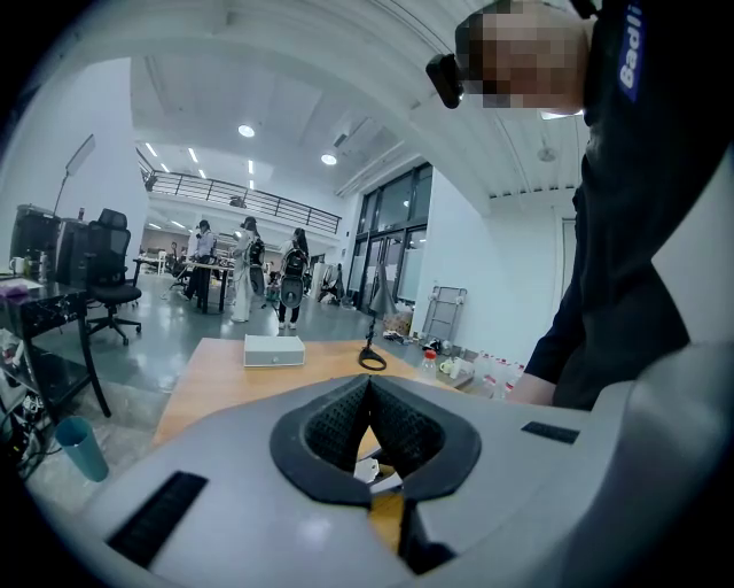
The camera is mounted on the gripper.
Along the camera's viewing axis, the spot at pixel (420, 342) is 305.5 centimetres out.
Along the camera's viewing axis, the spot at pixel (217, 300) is 285.2 centimetres out.
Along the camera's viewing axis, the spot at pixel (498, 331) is 216.2 centimetres out.
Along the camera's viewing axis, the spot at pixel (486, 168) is 170.7 centimetres out.
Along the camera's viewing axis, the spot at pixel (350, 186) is 528.2 centimetres out.
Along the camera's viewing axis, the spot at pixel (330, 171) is 504.5 centimetres out.
